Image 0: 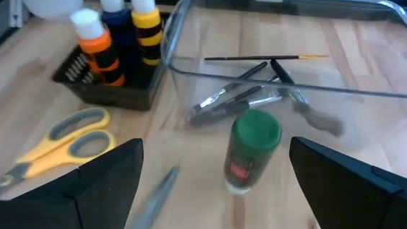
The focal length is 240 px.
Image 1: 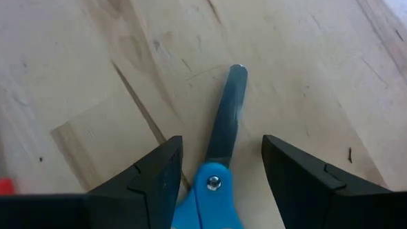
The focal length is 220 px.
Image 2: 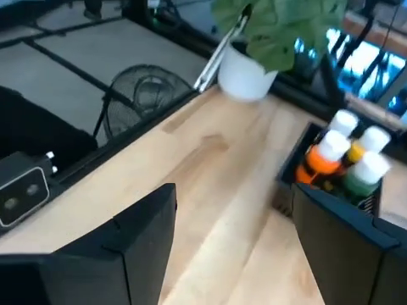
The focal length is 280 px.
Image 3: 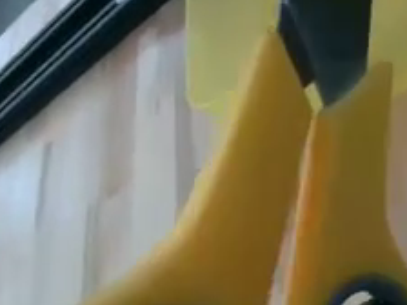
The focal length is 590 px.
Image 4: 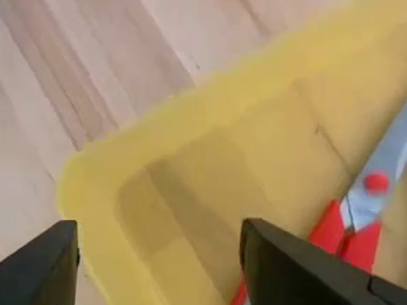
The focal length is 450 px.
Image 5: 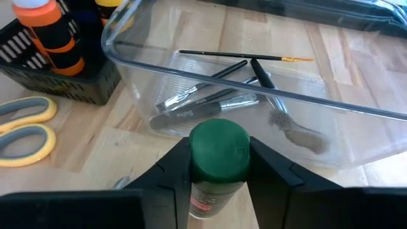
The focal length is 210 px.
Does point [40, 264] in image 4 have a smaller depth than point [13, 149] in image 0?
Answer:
yes
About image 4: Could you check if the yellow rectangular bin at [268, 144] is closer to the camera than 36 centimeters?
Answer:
yes
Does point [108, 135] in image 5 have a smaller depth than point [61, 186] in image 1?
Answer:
no
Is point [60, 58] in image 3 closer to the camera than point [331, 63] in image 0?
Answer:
no
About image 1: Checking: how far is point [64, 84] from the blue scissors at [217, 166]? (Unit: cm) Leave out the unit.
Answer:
8.1
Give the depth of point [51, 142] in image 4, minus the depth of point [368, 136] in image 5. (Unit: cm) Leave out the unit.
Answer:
8.9
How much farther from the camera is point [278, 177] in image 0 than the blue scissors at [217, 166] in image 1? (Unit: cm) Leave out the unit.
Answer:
13.9
